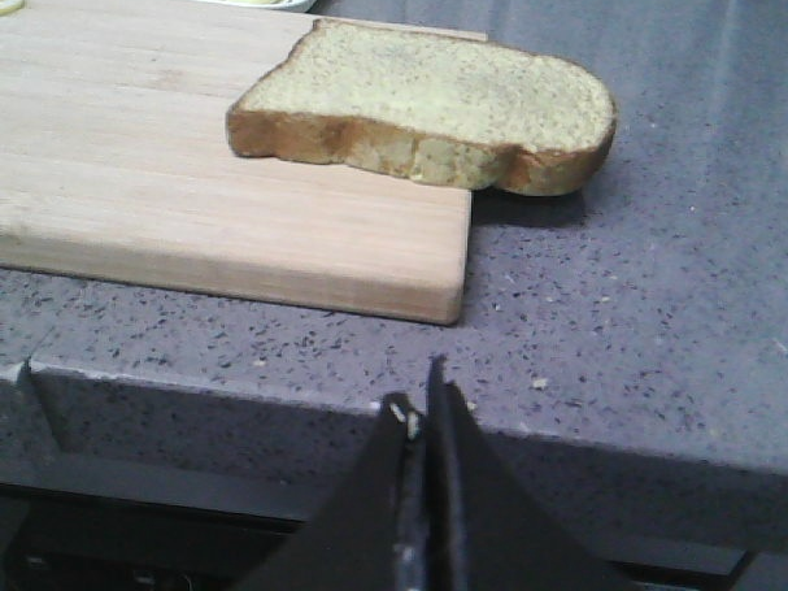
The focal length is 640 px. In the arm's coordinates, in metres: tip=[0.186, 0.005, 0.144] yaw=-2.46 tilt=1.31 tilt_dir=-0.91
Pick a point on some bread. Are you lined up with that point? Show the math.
Bread: pixel (435, 116)
Spot straight below the gripper: (419, 558)
Gap right in the image ≈ 0.007 m
Gap up in the image ≈ 0.156 m
Image right, in the arm's axes = (cos(yaw), sin(yaw)) = (cos(-2.46), sin(-2.46)) = (-0.777, -0.630)
Image up, in the arm's axes = (-sin(yaw), cos(yaw)) = (0.630, -0.777)
Move = gap right × image right + gap up × image up = 0.007 × (-0.777, -0.630) + 0.156 × (0.630, -0.777) = (0.093, -0.126) m
New position = tip + move = (0.186, 0.005) + (0.093, -0.126) = (0.279, -0.121) m
Length of the move = √(0.093² + (-0.126)²) = 0.157 m
Lined up (within 0.02 m)? 0.157 ≥ 0.02, so no
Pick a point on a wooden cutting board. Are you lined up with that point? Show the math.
Wooden cutting board: pixel (196, 177)
Spot straight below the gripper: (419, 558)
Gap right in the image ≈ -0.080 m
Gap up in the image ≈ 0.129 m
Image right, in the arm's axes = (cos(yaw), sin(yaw)) = (cos(-2.46), sin(-2.46)) = (-0.777, -0.630)
Image up, in the arm's axes = (-sin(yaw), cos(yaw)) = (0.630, -0.777)
Move = gap right × image right + gap up × image up = -0.080 × (-0.777, -0.630) + 0.129 × (0.630, -0.777) = (0.143, -0.050) m
New position = tip + move = (0.186, 0.005) + (0.143, -0.050) = (0.329, -0.045) m
Length of the move = √(0.143² + (-0.050)²) = 0.151 m
Lined up (within 0.02 m)? 0.151 ≥ 0.02, so no
